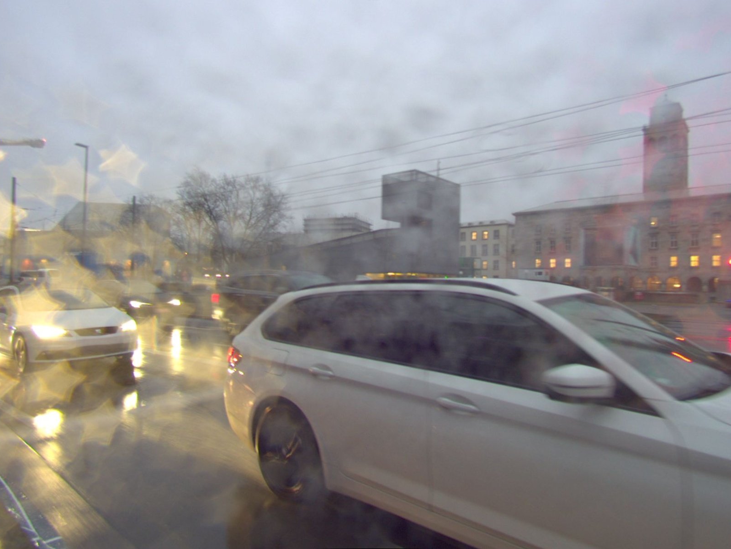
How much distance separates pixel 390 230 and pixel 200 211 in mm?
36266

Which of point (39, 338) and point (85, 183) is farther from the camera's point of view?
point (85, 183)

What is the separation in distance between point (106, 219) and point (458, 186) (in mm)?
61024

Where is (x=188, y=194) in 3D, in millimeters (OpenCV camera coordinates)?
(-27753, -12258, 72358)

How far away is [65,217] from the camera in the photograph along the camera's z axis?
3035 centimetres

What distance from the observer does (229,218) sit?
8019 cm

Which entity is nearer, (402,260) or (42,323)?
(42,323)

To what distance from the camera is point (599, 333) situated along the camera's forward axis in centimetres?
312

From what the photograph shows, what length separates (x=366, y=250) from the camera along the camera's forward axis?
53249mm

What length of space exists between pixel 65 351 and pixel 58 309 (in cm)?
100

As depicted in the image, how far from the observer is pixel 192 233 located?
234 ft

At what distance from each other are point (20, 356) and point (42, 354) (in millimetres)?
334

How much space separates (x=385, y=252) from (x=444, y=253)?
23.7ft

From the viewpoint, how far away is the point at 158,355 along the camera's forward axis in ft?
49.5

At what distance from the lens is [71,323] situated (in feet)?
26.3

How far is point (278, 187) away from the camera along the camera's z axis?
17599 millimetres

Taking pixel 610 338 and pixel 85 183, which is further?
pixel 85 183

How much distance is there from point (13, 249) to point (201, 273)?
106 feet

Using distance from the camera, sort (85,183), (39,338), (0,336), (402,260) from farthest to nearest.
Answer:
(402,260) > (85,183) > (0,336) > (39,338)

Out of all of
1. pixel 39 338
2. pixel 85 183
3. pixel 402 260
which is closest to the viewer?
pixel 39 338

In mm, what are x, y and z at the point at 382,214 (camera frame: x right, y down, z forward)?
(2000, -6658, 51663)

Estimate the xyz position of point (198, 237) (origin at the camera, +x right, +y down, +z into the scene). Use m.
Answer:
(-26.08, -5.68, 71.89)

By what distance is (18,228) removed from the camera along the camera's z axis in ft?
131
